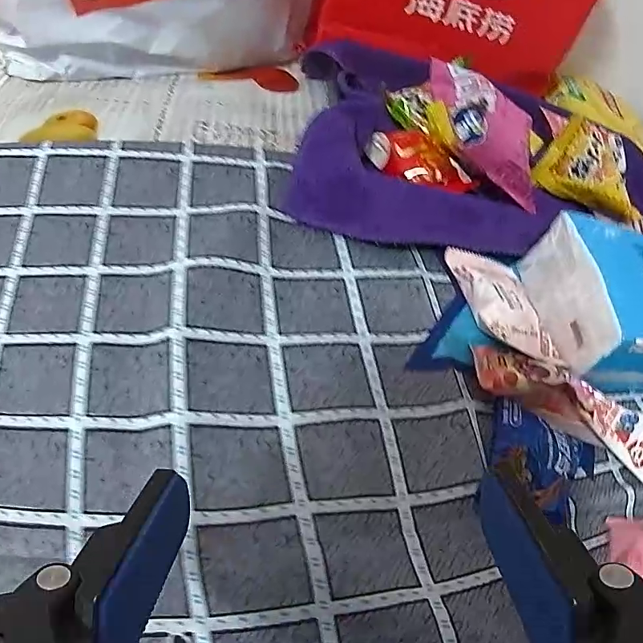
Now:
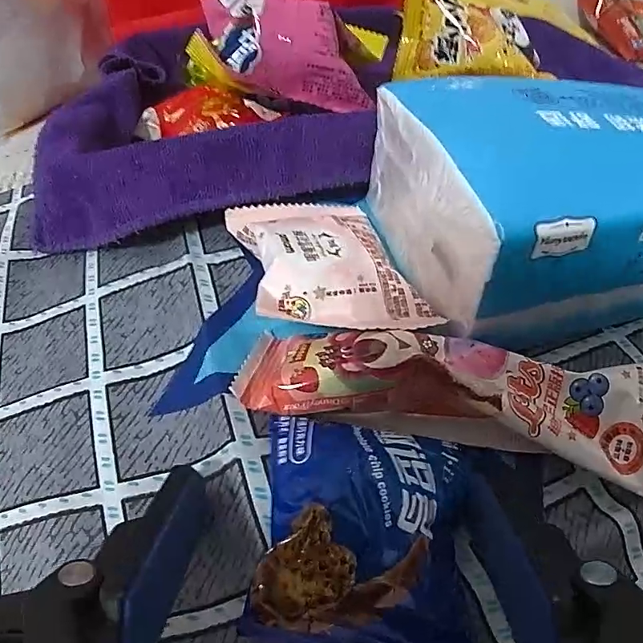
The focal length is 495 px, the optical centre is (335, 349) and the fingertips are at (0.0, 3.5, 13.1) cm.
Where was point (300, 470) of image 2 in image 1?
[514, 429]
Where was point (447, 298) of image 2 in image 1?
[570, 351]
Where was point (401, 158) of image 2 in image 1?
[565, 264]
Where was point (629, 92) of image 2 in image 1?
out of view
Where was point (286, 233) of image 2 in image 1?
[495, 284]
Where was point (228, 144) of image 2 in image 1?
[466, 210]
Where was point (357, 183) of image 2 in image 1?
[517, 255]
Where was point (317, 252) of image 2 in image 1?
[513, 304]
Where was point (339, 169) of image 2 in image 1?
[515, 245]
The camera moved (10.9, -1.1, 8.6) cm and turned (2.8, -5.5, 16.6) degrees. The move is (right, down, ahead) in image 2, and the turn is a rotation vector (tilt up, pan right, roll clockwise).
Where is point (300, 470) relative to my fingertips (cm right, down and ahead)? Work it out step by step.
Same point in image 1: (514, 429)
Lens distortion: small
Corrected for the turn = (514, 429) rotated by (-2.8, 5.5, -16.6) degrees = (591, 393)
Parallax in x = 591 − 300 = 291 px
Pixels from centre = 591 − 335 = 256 px
Depth = (focal length × move right − pixels from centre × move ahead) ÷ parallax = (495 × 10.9 − 256 × 8.6) ÷ 291 = (5395.5 − 2201.6) ÷ 291 = 3193.9 ÷ 291 = 11.0 cm
Right of the camera = (x − centre x) × depth ÷ focal length = (300 − 335) × 11.0 ÷ 495 = -0.8 cm
Down from the camera = (y − centre y) × depth ÷ focal length = (470 − 349) × 11.0 ÷ 495 = 2.7 cm
From the fingertips = (right, down, depth) − fingertips = (-0.8, 2.7, 11.0) − (0.0, 3.5, 13.1) = (-0.8, -0.8, -2.1) cm
Is that point where the fingertips would close? maybe
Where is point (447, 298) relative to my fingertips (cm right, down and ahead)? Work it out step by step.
Same point in image 1: (570, 351)
Lens distortion: too large to triangulate
Estimated depth ≈ 13.6 cm
Right of the camera = (x − centre x) × depth ÷ focal length = (447 − 335) × 13.6 ÷ 495 = 3.1 cm
Down from the camera = (y − centre y) × depth ÷ focal length = (298 − 349) × 13.6 ÷ 495 = -1.4 cm
From the fingertips = (right, down, depth) − fingertips = (3.1, -1.4, 13.6) − (0.0, 3.5, 13.1) = (3.1, -4.9, 0.5) cm
Is that point where the fingertips would close? no
